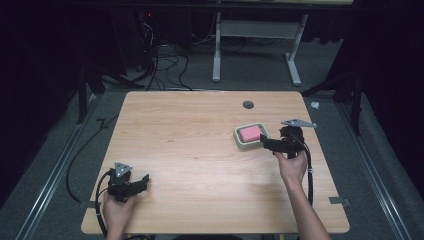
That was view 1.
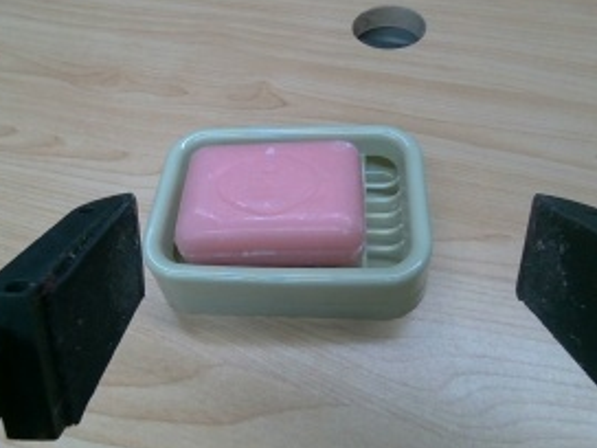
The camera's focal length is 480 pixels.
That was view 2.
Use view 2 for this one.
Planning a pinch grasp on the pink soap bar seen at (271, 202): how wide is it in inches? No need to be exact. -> 3 inches
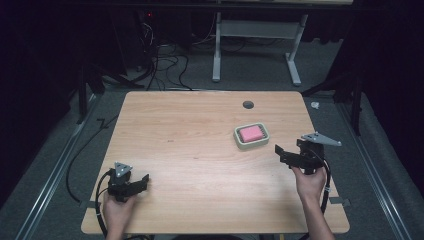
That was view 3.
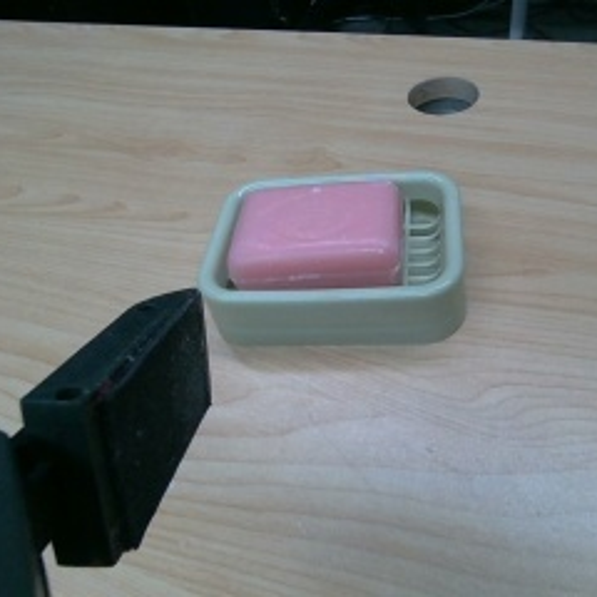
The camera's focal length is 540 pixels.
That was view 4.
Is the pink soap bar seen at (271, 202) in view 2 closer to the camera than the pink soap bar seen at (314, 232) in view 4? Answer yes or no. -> yes
